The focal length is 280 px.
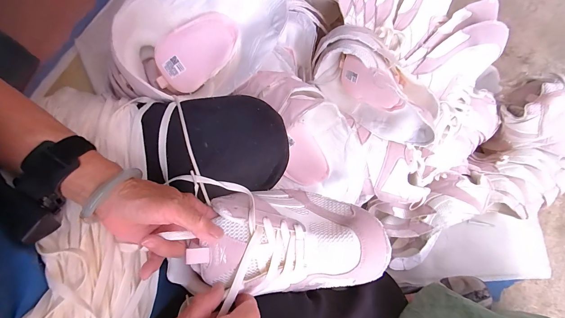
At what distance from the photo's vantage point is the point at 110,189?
0.840ft

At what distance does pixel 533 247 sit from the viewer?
71.4cm

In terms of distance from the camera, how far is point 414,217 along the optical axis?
0.600 m

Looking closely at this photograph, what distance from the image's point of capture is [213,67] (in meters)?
0.392

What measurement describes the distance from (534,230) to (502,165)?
0.249 meters

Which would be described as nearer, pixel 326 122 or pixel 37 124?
pixel 37 124

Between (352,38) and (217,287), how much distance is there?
39.7 cm

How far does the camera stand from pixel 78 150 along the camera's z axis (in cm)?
26.4

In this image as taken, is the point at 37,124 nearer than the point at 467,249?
Yes

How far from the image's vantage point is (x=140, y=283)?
0.295 metres

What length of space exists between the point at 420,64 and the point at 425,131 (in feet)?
0.412

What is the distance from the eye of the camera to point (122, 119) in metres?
0.317

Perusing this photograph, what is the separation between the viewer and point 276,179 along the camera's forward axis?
36.9 centimetres

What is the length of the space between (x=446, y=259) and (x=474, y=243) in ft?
0.300

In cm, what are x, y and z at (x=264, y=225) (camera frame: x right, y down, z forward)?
(-1.9, 7.1, 29.6)

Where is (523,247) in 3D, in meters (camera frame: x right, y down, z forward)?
(0.619, 0.226, 0.712)

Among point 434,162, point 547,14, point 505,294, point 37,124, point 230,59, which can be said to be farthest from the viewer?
point 547,14

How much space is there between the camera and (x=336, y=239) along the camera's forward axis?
289 mm

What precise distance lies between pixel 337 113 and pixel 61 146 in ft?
1.209

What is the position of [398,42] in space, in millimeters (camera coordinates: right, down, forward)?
(203, -204, 483)

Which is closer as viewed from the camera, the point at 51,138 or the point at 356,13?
the point at 51,138

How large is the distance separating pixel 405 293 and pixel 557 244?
49.8 centimetres

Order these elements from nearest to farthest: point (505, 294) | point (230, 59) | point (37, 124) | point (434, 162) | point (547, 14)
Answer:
point (37, 124)
point (230, 59)
point (434, 162)
point (505, 294)
point (547, 14)
